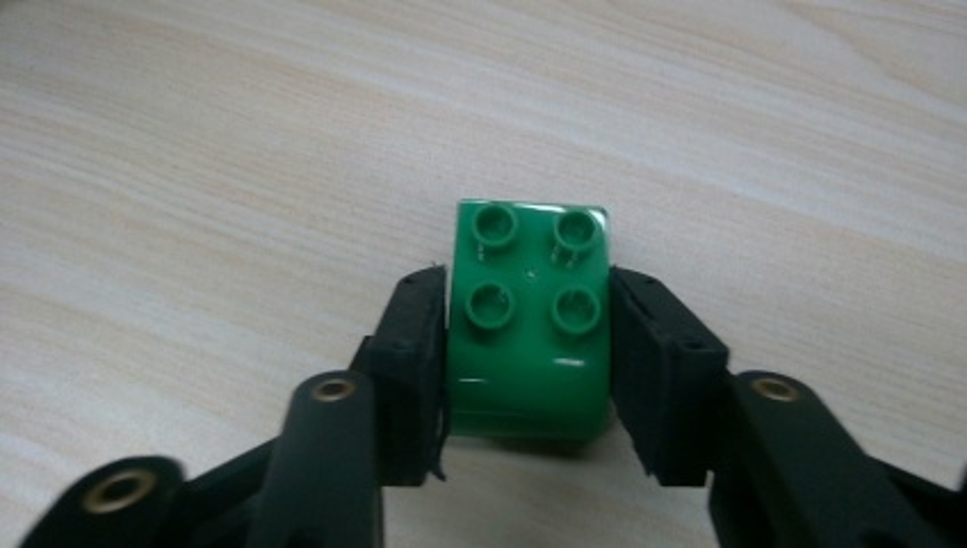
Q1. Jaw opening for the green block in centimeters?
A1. 2.9 cm

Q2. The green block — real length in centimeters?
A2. 4.9 cm

